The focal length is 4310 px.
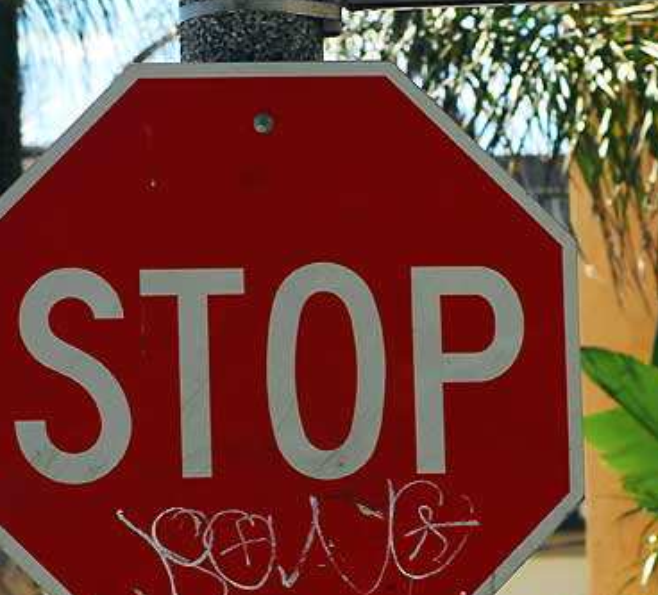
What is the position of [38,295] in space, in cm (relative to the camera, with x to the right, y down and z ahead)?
(-40, 0, 599)

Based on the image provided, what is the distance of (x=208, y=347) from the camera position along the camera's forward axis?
597 centimetres

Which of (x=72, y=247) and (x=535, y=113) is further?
(x=535, y=113)

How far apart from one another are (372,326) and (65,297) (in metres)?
0.43

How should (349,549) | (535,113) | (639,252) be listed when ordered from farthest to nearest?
(639,252) → (535,113) → (349,549)

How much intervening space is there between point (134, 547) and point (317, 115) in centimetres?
70

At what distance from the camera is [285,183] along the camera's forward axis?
20.0ft

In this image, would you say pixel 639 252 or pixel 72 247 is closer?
pixel 72 247

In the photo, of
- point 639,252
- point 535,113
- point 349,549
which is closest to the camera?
point 349,549

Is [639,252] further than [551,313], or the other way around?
[639,252]

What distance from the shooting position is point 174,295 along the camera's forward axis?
5993 mm

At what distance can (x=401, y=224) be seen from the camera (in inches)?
240

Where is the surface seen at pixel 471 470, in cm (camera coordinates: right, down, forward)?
(20, 24, 597)

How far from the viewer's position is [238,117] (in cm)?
611

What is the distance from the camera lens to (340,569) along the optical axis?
232 inches

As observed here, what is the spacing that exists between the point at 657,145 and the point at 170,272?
47.9ft

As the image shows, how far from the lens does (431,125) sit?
20.3 feet

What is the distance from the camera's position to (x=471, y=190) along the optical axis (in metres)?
6.15

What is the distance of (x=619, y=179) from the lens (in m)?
20.9

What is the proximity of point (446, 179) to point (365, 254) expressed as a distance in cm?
19

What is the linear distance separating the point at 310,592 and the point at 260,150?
66 centimetres

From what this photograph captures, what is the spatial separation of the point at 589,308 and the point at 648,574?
12180mm

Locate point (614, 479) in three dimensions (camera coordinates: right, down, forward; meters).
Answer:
(2.33, 1.49, 35.17)
